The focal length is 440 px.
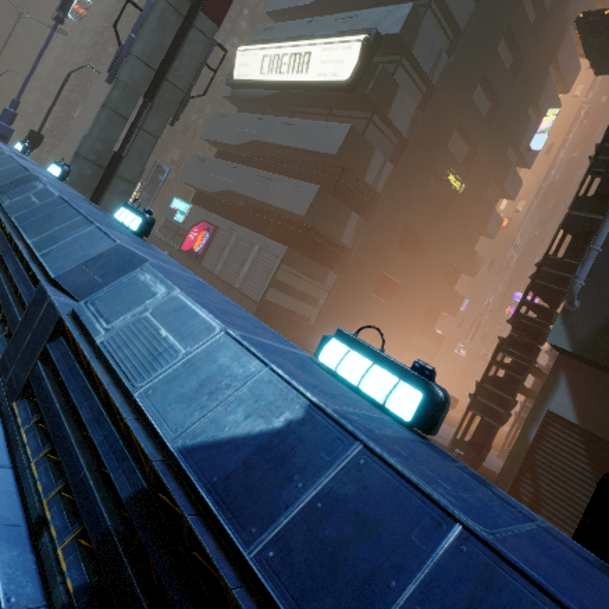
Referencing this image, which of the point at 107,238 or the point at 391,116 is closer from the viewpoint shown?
the point at 107,238

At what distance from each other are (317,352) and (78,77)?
61.5 metres

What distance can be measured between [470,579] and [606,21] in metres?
27.8

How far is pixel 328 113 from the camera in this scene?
2177 cm

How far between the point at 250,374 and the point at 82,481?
60.5 inches

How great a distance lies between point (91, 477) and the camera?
3463mm

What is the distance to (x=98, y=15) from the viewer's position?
65.5 m

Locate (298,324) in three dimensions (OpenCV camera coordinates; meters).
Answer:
(-0.34, 0.85, 21.23)

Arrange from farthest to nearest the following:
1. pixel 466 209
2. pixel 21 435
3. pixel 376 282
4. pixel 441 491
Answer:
1. pixel 466 209
2. pixel 376 282
3. pixel 21 435
4. pixel 441 491

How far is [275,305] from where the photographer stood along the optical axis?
19.9 metres

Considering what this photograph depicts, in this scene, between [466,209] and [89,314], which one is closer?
[89,314]

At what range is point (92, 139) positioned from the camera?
13.1 metres

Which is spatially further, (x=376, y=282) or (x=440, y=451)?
(x=376, y=282)

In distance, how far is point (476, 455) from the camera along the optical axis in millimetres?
13469

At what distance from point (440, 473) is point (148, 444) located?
6.40 ft

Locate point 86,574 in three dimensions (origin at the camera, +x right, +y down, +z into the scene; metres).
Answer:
(-1.51, 1.84, 3.20)

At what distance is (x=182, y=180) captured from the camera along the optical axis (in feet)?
87.0

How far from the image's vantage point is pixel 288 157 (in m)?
22.8

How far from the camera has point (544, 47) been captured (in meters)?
26.5

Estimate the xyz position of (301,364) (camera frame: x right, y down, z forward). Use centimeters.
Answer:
(-4, 52, 403)

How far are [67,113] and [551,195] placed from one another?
53966 millimetres

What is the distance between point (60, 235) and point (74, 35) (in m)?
86.8

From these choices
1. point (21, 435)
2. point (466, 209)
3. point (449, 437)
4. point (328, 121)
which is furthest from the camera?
point (466, 209)
